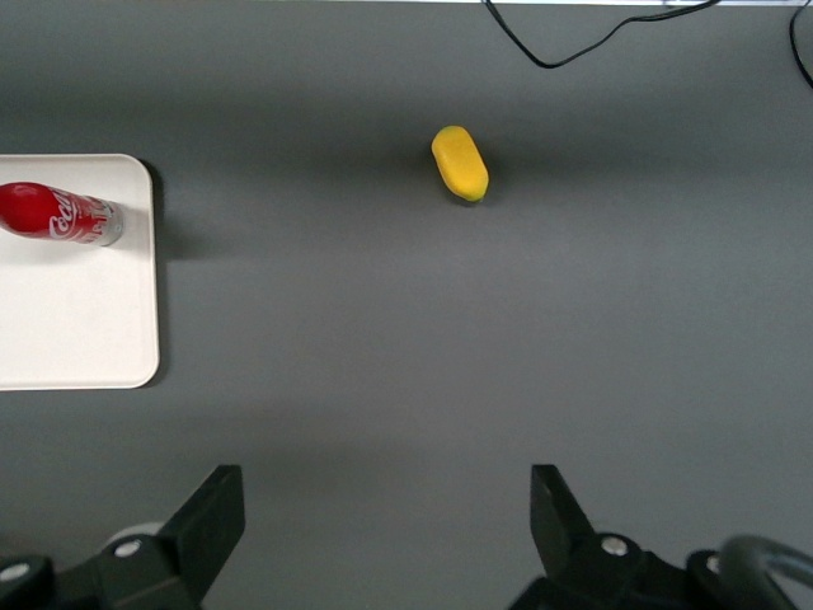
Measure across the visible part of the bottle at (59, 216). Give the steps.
True size ~ 4.8 cm
Edges: (57, 241), (63, 190)
Size in the image = sqrt((63 - 57)**2 + (241 - 190)**2) = 51 px
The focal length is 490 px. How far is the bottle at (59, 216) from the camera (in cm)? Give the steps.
Depth = focal length * true size / size in the image = 490 * 4.8 / 51 = 46.1 cm
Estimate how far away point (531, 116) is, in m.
0.575
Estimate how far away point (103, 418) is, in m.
0.569
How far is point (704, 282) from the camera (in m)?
0.592
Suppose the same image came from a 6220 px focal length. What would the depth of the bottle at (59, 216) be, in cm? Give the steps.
Depth = focal length * true size / size in the image = 6220 * 4.8 / 51 = 585.4 cm
